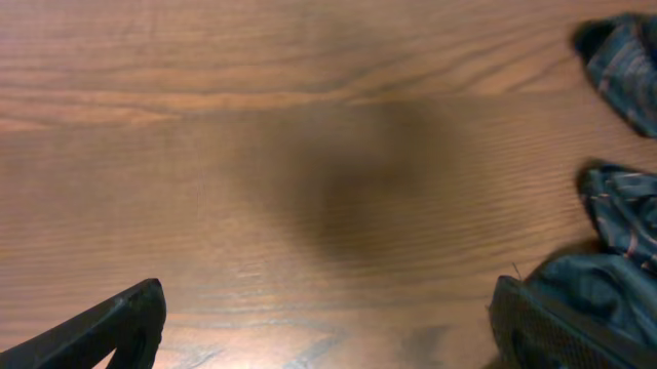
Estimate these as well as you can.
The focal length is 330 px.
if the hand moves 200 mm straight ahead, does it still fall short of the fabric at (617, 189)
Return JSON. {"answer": false}
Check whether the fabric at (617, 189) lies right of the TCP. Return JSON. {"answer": true}
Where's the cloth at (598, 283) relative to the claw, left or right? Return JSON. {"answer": "right"}
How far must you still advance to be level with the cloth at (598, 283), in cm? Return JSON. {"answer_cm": 11.8}
